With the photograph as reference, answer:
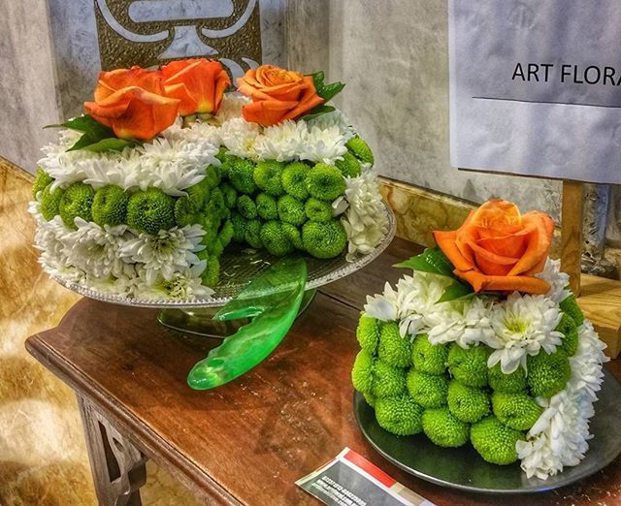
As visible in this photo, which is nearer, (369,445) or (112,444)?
(369,445)

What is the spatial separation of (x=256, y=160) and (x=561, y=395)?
0.42 meters

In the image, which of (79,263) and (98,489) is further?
(98,489)

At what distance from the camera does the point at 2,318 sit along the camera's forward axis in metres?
1.35

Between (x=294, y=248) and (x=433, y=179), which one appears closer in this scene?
(x=294, y=248)

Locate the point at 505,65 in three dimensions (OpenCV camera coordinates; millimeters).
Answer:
(188, -181, 688)

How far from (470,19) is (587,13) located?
114 mm

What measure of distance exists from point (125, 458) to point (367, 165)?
44 centimetres

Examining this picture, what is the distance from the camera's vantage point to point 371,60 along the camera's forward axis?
3.29ft

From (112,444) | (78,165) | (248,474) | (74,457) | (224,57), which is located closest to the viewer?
(248,474)

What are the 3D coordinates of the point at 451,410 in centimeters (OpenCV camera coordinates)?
(11, 12, 55)

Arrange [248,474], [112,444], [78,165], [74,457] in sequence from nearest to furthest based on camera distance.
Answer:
[248,474]
[78,165]
[112,444]
[74,457]

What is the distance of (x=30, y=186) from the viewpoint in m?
1.12

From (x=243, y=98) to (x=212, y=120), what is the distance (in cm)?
7

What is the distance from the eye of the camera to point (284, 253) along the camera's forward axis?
81cm

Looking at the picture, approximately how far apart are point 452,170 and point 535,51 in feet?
0.96

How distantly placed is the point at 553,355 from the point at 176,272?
14.7 inches

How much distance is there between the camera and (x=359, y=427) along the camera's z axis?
62 cm

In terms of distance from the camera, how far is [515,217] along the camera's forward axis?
56 cm

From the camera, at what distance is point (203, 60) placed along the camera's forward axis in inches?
34.3

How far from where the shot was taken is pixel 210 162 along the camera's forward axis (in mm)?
751

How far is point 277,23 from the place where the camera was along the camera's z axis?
3.54 ft

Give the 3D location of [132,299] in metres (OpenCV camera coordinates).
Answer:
(-0.18, 0.05, 0.72)
